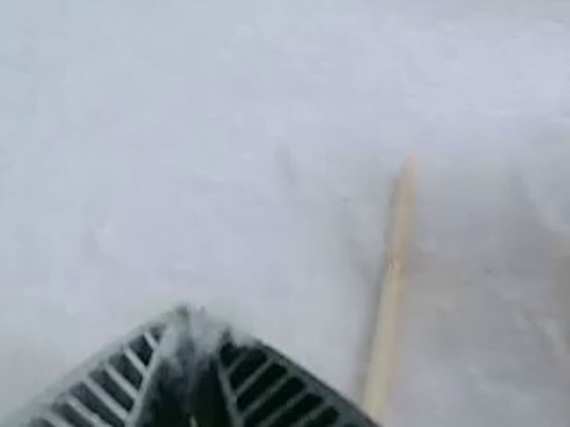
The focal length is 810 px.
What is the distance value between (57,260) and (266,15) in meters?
0.101

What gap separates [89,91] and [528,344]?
143 mm

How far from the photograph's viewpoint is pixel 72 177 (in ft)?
0.752

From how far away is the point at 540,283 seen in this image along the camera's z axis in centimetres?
20.4

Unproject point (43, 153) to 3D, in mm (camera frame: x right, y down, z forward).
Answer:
(-71, -18, 234)

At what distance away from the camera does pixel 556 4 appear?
247mm

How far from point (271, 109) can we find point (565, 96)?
0.266ft

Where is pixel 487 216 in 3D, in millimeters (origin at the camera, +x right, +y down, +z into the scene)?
(52, 1, 214)

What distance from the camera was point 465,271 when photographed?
8.13 inches

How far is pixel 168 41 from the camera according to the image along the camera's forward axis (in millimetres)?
251

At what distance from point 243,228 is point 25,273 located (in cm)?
6.0

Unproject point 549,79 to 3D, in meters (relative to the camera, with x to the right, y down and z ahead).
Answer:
(0.074, -0.038, 0.233)

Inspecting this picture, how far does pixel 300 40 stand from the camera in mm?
247

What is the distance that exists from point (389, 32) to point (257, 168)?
61 mm

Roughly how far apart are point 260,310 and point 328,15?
3.93 inches

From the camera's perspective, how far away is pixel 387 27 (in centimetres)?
24.7

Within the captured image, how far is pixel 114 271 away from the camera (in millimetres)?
214

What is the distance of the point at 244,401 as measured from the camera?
0.111m
